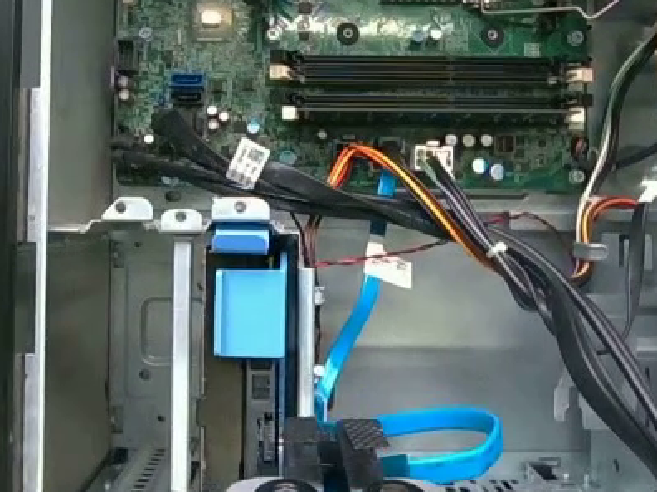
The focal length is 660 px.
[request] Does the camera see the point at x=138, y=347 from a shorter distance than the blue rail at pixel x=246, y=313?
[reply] No
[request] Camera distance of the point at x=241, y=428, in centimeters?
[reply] About 20.5 centimeters
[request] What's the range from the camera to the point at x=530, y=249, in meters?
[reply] About 0.294 meters
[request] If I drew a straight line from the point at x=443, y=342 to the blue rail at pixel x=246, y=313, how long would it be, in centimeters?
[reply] About 19.0 centimeters
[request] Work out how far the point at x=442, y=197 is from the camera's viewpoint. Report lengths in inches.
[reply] About 11.6 inches
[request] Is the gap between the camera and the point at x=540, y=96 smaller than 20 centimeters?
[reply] No
